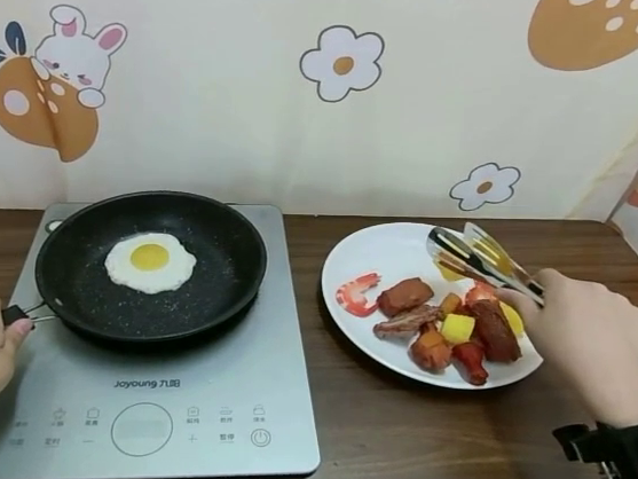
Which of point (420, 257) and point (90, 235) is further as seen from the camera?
point (420, 257)

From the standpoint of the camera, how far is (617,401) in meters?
0.393

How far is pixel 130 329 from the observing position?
0.473m

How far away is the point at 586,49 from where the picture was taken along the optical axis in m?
0.579

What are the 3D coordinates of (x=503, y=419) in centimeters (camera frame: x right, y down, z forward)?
(17.3, 19.0, 53.6)

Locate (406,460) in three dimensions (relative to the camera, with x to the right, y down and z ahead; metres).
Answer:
(0.075, 0.216, 0.485)

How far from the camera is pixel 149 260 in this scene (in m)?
0.533

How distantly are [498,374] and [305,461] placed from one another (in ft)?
0.734

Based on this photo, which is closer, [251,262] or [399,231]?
[251,262]

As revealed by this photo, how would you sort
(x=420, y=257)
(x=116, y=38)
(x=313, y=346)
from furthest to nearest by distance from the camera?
(x=420, y=257)
(x=313, y=346)
(x=116, y=38)

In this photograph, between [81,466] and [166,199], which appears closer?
[81,466]

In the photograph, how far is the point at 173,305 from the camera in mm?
500

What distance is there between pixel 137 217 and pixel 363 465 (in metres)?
0.351

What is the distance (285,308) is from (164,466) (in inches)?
7.67

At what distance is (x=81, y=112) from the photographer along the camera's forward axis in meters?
0.534

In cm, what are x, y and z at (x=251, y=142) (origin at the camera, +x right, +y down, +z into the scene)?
(-7.9, -12.5, 61.0)

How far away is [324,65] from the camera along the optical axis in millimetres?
542

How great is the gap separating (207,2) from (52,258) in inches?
11.89

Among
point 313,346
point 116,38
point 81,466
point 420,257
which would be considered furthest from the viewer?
point 420,257

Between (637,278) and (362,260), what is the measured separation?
0.371 metres

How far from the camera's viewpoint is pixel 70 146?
567 millimetres

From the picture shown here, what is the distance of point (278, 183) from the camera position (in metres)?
0.669

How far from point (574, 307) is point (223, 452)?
0.985 ft
